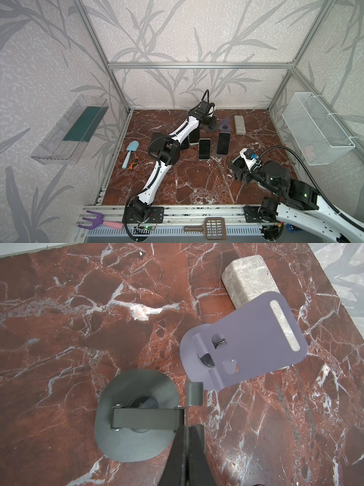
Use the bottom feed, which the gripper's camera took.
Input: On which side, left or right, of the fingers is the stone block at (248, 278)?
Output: right
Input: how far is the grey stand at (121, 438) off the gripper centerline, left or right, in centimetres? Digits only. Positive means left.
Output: 6
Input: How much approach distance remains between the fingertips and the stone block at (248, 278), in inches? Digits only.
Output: 7
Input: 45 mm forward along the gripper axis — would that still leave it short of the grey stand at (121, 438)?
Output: no
